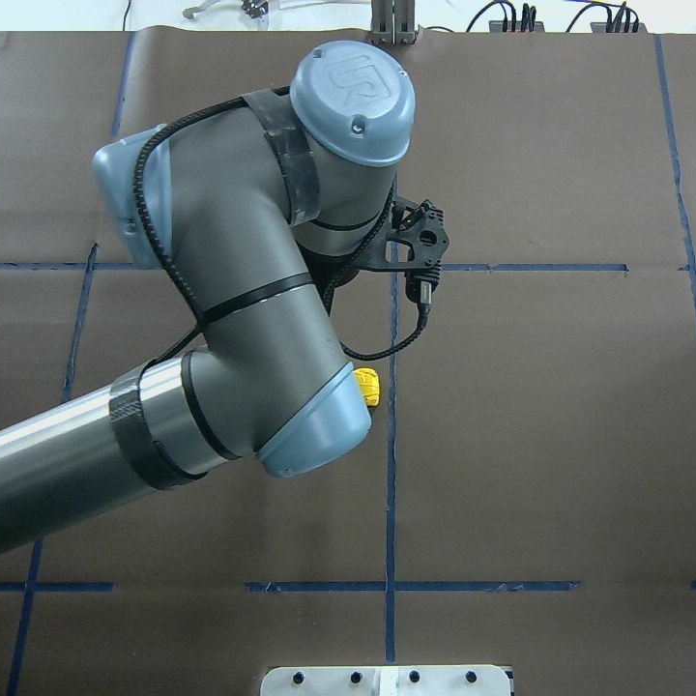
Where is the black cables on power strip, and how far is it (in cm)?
(627, 21), 113.0 cm
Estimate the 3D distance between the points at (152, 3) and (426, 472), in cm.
97.6
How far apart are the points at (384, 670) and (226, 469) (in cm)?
28.6
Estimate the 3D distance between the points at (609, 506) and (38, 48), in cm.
104.8
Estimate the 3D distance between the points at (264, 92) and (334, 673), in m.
0.786
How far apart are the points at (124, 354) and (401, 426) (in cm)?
36.2
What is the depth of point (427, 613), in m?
0.743
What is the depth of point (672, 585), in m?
0.761
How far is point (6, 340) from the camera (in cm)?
85.3
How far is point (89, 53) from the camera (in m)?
1.024
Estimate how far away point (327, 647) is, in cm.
73.5
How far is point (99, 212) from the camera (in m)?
0.927
